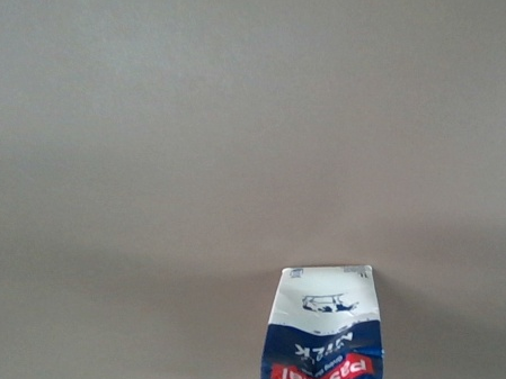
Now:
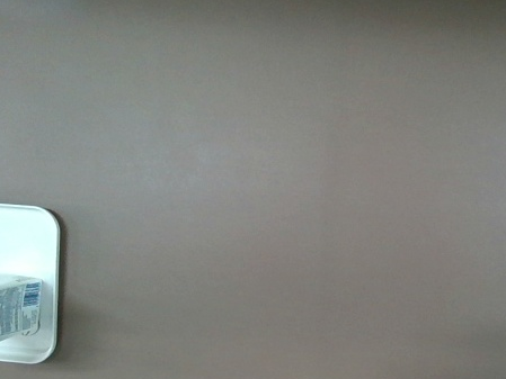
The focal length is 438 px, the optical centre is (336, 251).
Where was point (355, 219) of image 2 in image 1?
[365, 208]
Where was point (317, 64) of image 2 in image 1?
out of view
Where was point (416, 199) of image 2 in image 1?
[469, 190]
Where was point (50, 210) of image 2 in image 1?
out of view
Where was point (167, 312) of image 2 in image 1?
[53, 308]
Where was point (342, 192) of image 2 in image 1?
[349, 161]
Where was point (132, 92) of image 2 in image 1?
out of view
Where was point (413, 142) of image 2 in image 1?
[483, 91]
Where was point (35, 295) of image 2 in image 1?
out of view
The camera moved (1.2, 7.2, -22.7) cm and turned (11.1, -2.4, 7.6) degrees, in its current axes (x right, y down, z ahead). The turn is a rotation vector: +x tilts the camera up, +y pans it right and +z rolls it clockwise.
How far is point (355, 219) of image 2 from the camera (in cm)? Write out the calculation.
In image 1: (365, 208)
Lens distortion: small
Without the rotation = (365, 208) rotated by (-11.1, 2.4, -7.6) degrees = (383, 288)
Shift in y = 288 − 219 = 69 px
Pixels from centre = 288 − 251 = 37 px
Depth = (focal length × move down − pixels from centre × move ahead) ÷ shift = (438 × 7.2 − 37 × (-22.7)) ÷ 69 = (3153.6 − (-839.9)) ÷ 69 = 3993.5 ÷ 69 = 57.9 cm
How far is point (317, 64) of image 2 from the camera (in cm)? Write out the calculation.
In image 1: out of view, so can't triangulate
Estimated depth ≈ 56.5 cm
